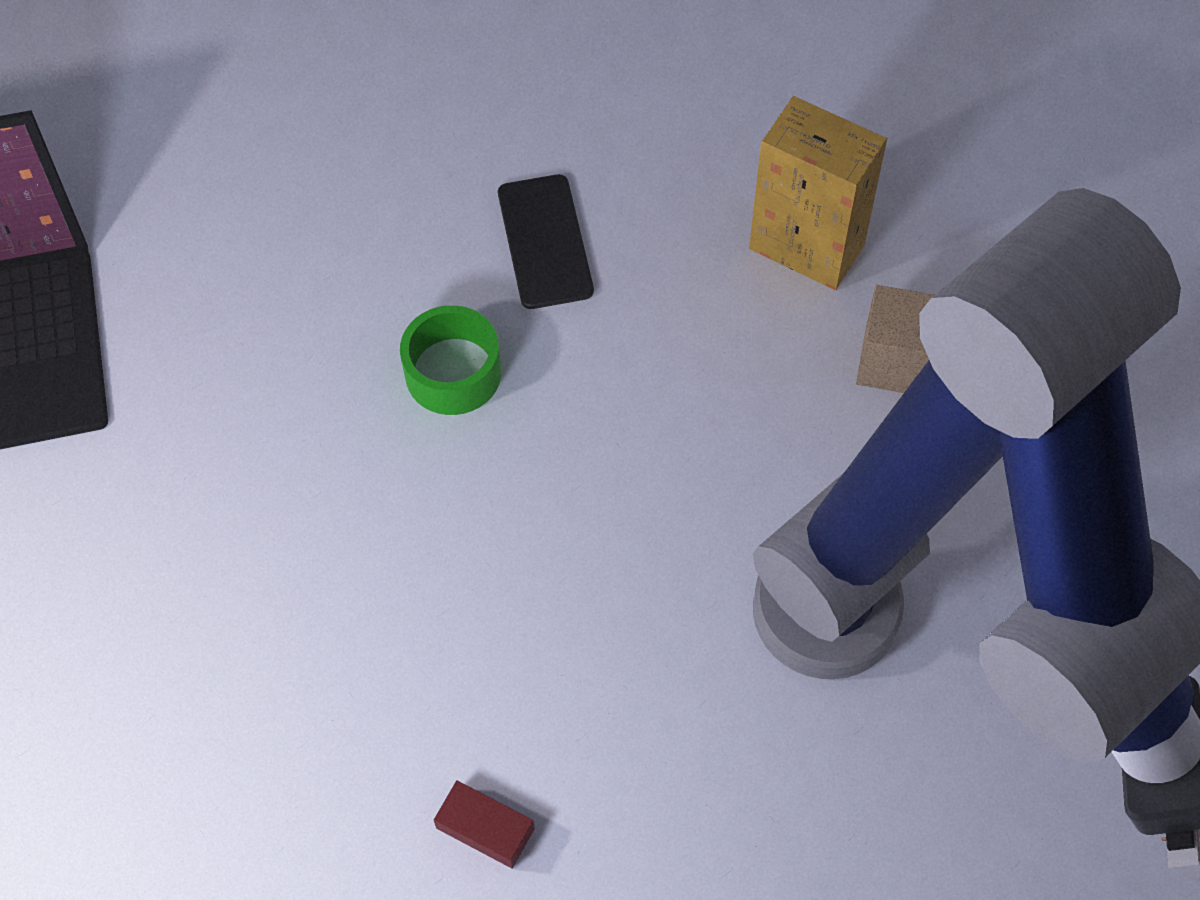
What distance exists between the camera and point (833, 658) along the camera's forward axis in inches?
60.39

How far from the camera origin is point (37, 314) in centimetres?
173.1

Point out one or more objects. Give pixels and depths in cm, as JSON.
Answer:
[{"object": "box", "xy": [815, 191], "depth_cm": 163.4}]

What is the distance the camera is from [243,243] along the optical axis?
1.78 metres

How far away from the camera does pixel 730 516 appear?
1.64 metres

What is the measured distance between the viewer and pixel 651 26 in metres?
1.91

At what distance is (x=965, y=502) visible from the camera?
1640 mm

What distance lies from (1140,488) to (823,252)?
0.70 m

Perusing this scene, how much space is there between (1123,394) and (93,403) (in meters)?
1.03

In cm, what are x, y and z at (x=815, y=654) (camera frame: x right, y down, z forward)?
(18.6, 17.6, 153.6)

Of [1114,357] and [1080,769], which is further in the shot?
[1080,769]

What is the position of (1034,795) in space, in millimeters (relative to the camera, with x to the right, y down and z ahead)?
(369, 294, 1512)

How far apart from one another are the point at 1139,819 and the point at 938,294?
40.2 cm

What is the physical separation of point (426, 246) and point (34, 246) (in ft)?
1.26

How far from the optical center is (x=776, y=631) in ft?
5.07

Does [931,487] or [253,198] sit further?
[253,198]

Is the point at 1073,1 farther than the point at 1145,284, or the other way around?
the point at 1073,1

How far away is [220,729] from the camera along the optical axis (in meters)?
1.55
